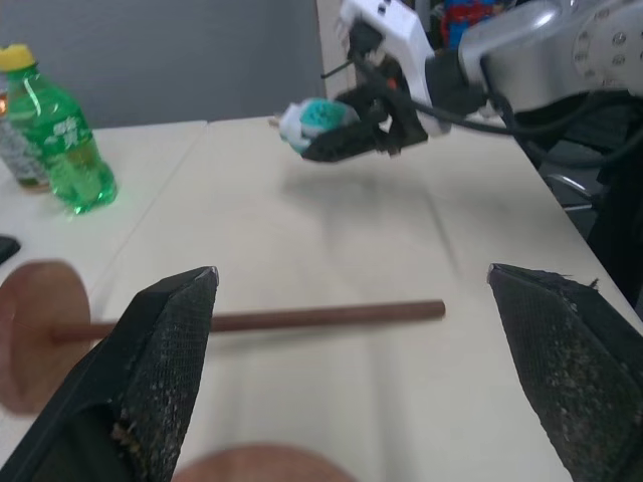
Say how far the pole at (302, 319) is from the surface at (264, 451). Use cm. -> About 8.1 centimetres
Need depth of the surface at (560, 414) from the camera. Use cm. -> About 7.4 centimetres
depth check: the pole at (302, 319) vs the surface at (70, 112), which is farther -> The surface at (70, 112)
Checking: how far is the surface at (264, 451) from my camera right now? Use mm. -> About 196 millimetres
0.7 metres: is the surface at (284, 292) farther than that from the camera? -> No
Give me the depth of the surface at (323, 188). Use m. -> About 0.408 metres
